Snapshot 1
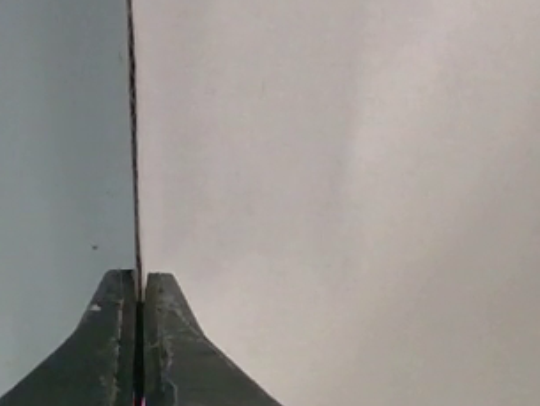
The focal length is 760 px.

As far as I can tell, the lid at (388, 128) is 21.9 cm from the camera.
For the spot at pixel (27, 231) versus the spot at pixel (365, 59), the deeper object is the spot at pixel (27, 231).
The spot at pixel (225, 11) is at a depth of 20.2 cm.
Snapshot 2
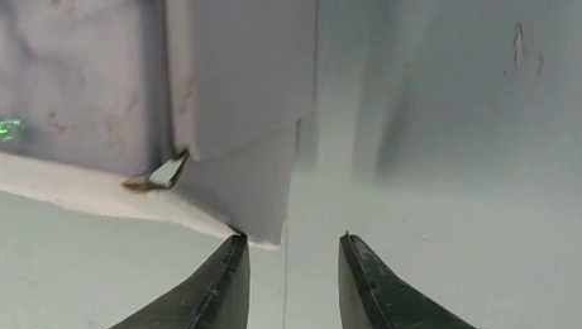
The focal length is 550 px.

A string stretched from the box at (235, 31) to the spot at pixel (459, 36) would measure 5.9 cm.
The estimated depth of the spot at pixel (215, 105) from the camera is 11.8 cm.
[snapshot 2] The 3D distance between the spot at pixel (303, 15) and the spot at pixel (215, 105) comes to 4.5 cm.
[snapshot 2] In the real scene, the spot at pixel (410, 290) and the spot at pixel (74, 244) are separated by 17.6 cm, point to point.
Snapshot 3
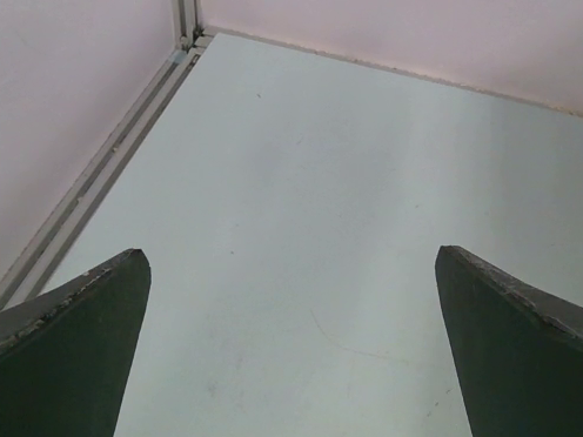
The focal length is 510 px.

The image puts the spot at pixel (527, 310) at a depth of 9.4 cm.
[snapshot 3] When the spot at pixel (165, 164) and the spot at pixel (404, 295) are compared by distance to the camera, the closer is the spot at pixel (404, 295).
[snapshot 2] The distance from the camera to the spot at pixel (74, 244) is 23.4 cm.
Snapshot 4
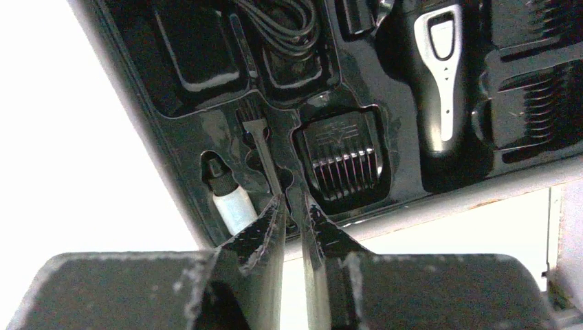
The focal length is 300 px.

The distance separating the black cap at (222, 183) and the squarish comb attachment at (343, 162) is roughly 7.5 cm.
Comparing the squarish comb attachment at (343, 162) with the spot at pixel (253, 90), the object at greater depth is the squarish comb attachment at (343, 162).
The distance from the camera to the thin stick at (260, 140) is 16.6 cm.
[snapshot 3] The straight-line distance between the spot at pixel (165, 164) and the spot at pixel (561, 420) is 50.2 cm.
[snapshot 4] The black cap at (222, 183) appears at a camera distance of 17.6 cm.
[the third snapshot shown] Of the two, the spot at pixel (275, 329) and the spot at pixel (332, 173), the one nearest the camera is the spot at pixel (275, 329).
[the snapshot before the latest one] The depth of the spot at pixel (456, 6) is 60.2 cm.
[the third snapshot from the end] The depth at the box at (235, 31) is 12.2 cm.
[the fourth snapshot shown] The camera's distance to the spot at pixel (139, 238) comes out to 24.7 cm.
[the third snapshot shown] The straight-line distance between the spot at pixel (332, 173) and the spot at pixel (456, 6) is 26.5 cm.
